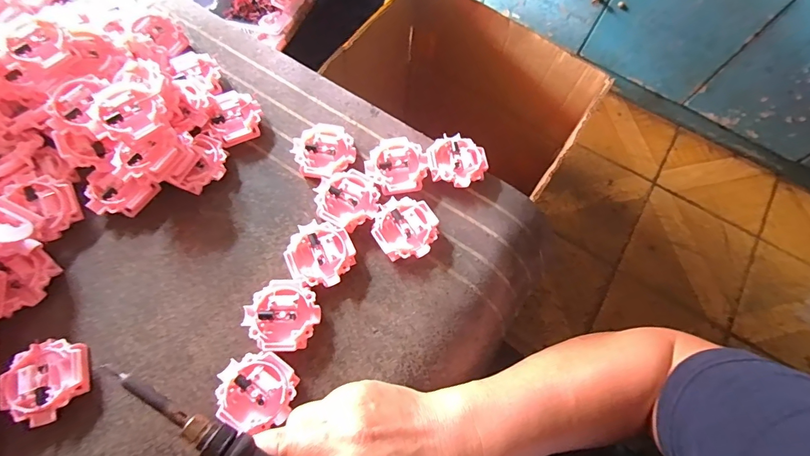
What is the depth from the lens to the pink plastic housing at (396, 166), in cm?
36.0
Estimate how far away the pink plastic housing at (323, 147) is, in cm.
36.4
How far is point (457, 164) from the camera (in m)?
0.354
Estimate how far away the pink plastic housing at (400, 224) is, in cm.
33.7
